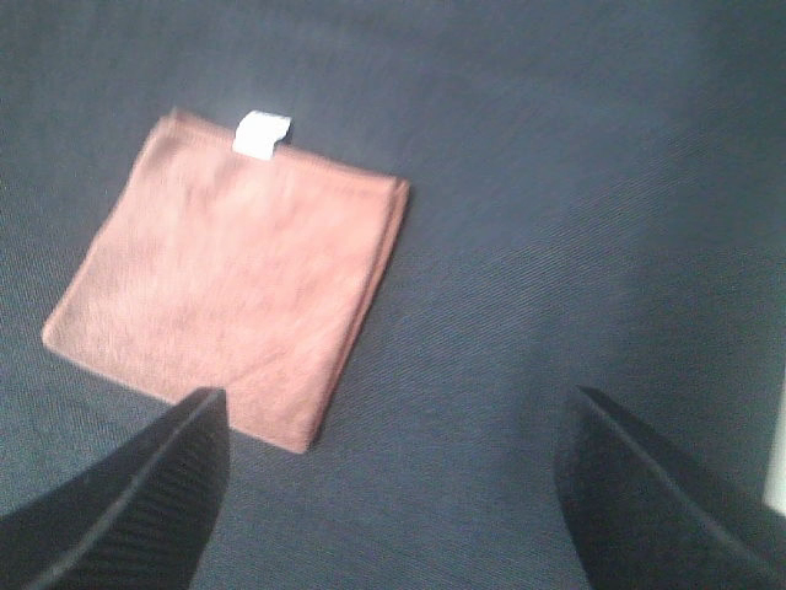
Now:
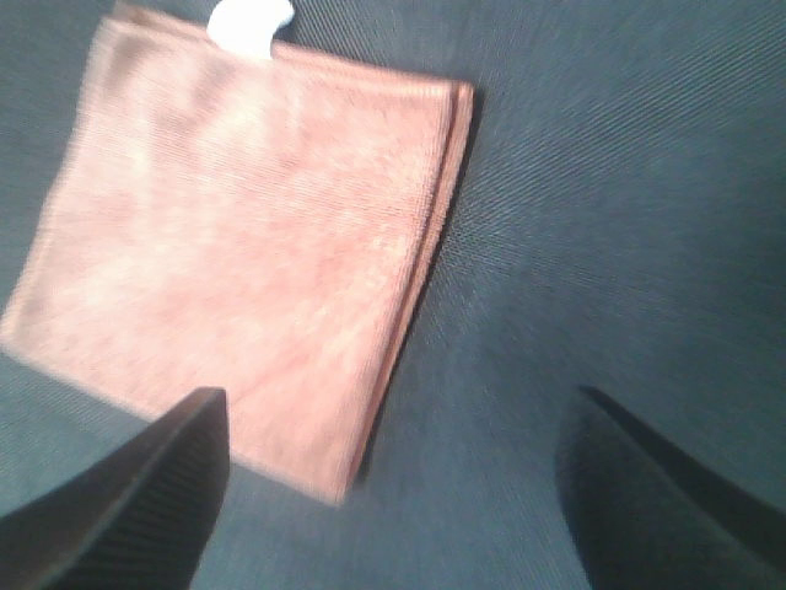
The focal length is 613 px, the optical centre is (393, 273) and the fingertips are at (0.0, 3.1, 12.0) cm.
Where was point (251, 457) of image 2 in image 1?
[238, 421]
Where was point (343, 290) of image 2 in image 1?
[314, 308]
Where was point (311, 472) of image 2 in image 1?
[283, 429]
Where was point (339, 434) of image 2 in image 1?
[305, 403]
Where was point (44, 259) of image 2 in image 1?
[83, 280]
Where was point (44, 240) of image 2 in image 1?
[86, 267]
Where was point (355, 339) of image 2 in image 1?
[320, 340]
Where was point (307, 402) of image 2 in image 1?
[283, 382]
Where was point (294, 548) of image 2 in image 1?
[263, 491]
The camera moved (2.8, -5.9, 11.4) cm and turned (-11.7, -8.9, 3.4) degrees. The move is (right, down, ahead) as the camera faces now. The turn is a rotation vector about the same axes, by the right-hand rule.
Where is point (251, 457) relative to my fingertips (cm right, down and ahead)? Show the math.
Same point in image 1: (238, 421)
Lens distortion: small
Without the rotation = (238, 421) rotated by (11.7, 8.9, -3.4) degrees = (344, 296)
Shift in y = 296 − 457 = -161 px
Pixels from centre = 296 − 273 = 23 px
Depth = (focal length × move down − pixels from centre × move ahead) ÷ shift = (613 × (-5.9) − 23 × 11.4) ÷ (-161) = (-3616.7 − 262.2) ÷ (-161) = -3878.9 ÷ (-161) = 24.1 cm
Right of the camera = (x − centre x) × depth ÷ focal length = (251 − 393) × 24.1 ÷ 613 = -5.6 cm
Down from the camera = (y − centre y) × depth ÷ focal length = (457 − 273) × 24.1 ÷ 613 = 7.2 cm
Offset = (right, down, depth) − fingertips = (-5.6, 7.2, 24.1) − (0.0, 3.1, 12.0) = (-5.6, 4.1, 12.1) cm
Is that point where the fingertips would close? no
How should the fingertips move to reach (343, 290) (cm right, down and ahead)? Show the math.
Same point in image 1: (314, 308)
Lens distortion: small
Without the rotation = (314, 308) rotated by (11.7, 8.9, -3.4) degrees = (408, 184)
Shift in y = 184 − 290 = -106 px
Pixels from centre = 184 − 273 = -89 px
Depth = (focal length × move down − pixels from centre × move ahead) ÷ shift = (613 × (-5.9) − (-89) × 11.4) ÷ (-106) = (-3616.7 − (-1014.6)) ÷ (-106) = -2602.1 ÷ (-106) = 24.5 cm
Right of the camera = (x − centre x) × depth ÷ focal length = (343 − 393) × 24.5 ÷ 613 = -2.0 cm
Down from the camera = (y − centre y) × depth ÷ focal length = (290 − 273) × 24.5 ÷ 613 = 0.7 cm
Offset = (right, down, depth) − fingertips = (-2.0, 0.7, 24.5) − (0.0, 3.1, 12.0) = (-2.0, -2.4, 12.5) cm
Is that point where the fingertips would close? no
